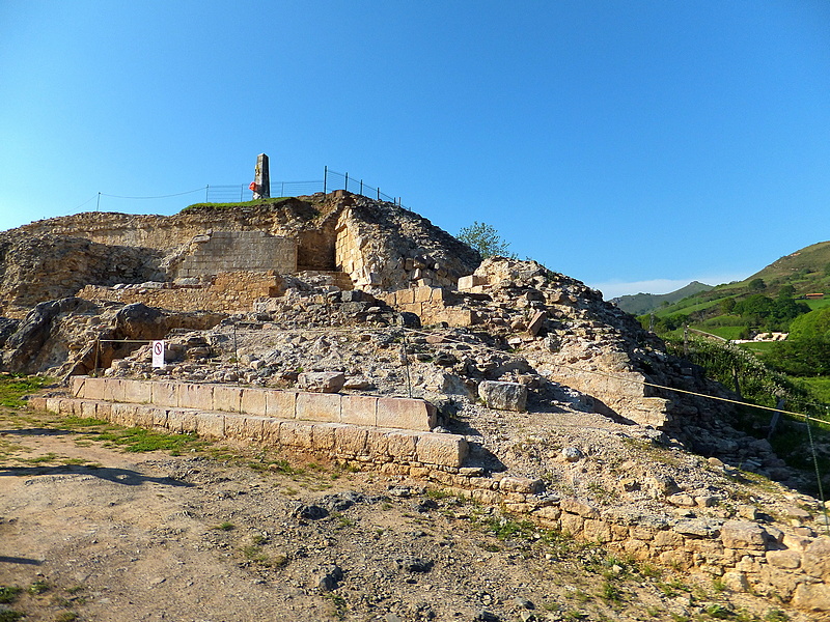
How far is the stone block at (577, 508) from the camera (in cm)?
444.5
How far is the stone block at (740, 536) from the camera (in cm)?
376.0
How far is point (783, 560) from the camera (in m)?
3.594
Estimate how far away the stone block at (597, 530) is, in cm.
430.1
